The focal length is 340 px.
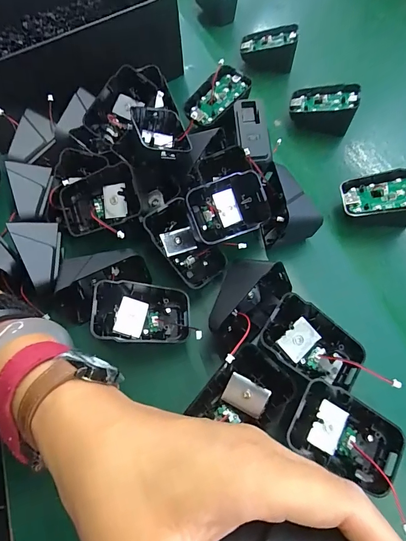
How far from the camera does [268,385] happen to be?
0.724 ft

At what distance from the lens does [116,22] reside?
332 mm

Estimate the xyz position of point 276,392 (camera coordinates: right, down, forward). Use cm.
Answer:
(4.8, 7.9, 22.0)

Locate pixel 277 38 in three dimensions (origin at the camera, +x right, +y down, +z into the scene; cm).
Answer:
(9.0, -28.2, 41.5)

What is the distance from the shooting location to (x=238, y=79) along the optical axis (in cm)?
35.1

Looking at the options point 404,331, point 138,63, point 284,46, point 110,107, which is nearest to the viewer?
point 404,331

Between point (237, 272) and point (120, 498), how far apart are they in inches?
6.36

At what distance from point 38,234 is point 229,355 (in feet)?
0.580

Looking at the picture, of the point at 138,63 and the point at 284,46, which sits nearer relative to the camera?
the point at 138,63

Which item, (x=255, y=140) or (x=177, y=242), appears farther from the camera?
(x=255, y=140)

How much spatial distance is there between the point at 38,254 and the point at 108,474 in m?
0.184

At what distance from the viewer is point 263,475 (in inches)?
4.73

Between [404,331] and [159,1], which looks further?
[159,1]

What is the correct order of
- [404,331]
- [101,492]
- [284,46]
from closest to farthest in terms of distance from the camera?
1. [101,492]
2. [404,331]
3. [284,46]

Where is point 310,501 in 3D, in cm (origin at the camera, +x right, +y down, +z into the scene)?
(3.8, 8.1, 12.0)

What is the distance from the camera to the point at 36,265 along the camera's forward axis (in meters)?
0.254

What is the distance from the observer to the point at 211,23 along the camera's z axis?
499mm

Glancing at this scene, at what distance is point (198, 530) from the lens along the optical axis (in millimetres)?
119

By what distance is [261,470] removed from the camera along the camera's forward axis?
0.398 feet

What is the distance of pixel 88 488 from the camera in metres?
0.125

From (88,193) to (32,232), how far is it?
5.5 centimetres

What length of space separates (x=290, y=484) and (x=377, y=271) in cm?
22.8

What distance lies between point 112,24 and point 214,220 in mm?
229
